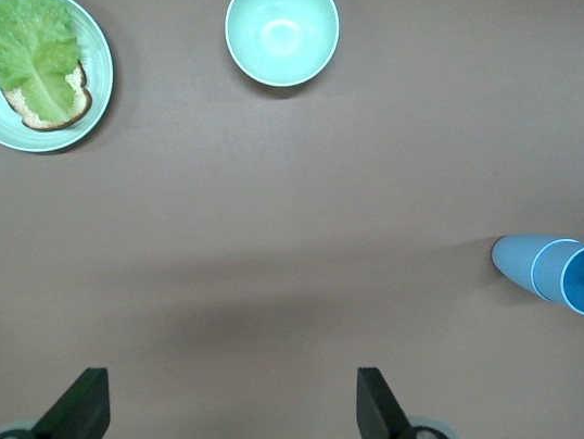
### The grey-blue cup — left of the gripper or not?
No

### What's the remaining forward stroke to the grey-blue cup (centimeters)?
28.5 cm

